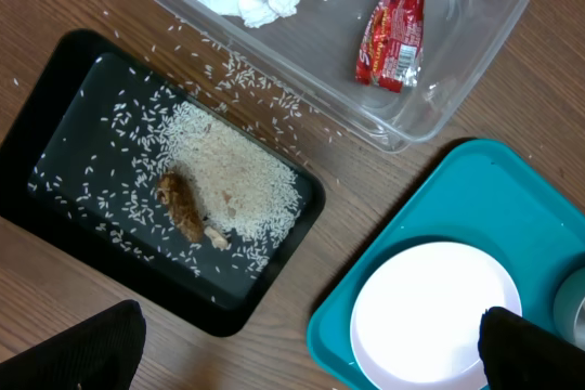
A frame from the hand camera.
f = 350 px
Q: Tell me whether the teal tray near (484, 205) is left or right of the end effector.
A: right
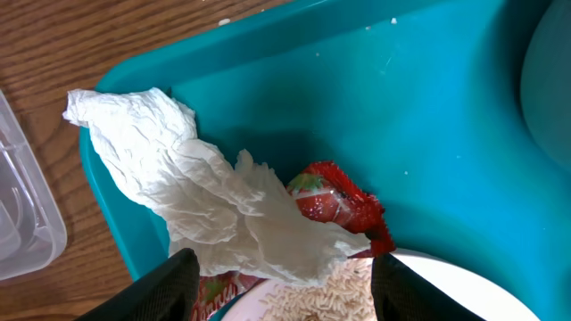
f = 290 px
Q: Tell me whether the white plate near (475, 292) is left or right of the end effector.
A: right
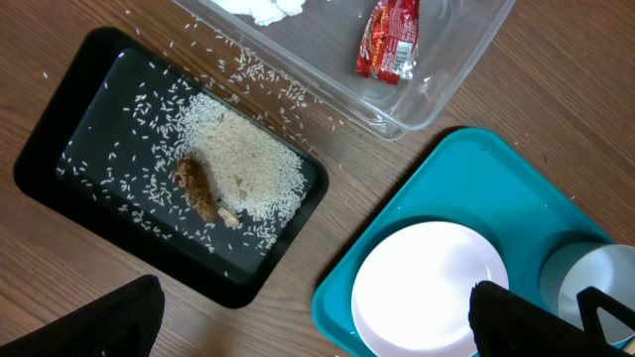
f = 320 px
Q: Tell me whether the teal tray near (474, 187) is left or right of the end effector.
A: right
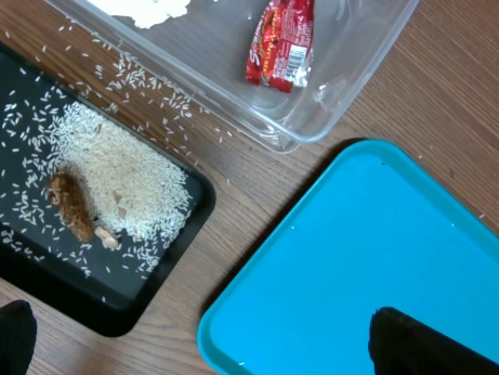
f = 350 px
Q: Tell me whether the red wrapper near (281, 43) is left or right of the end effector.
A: right
